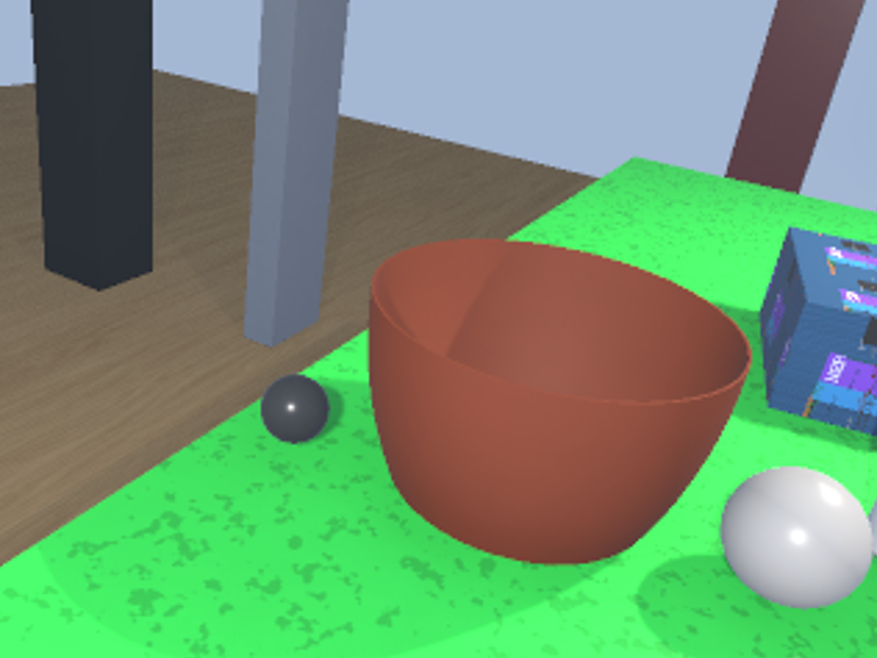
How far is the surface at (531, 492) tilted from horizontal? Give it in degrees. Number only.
79
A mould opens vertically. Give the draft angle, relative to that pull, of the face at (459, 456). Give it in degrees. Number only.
10
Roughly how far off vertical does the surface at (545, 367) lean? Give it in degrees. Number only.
17
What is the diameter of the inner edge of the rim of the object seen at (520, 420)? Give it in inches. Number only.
7.6
